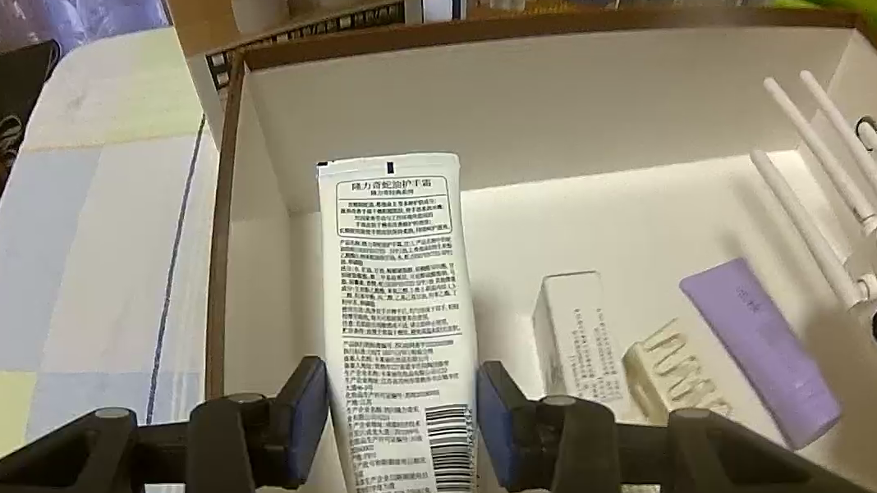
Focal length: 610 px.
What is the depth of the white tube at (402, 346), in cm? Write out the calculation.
True size ~ 3.8 cm
Opposite edges: (324, 350), (474, 344)
Size in the image = sqrt((474 - 324)**2 + (350 - 344)**2) = 150 px
Depth = focal length * true size / size in the image = 610 * 3.8 / 150 = 15.5 cm
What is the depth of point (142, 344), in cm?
29.5
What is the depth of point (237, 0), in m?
0.274
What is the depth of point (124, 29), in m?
1.322
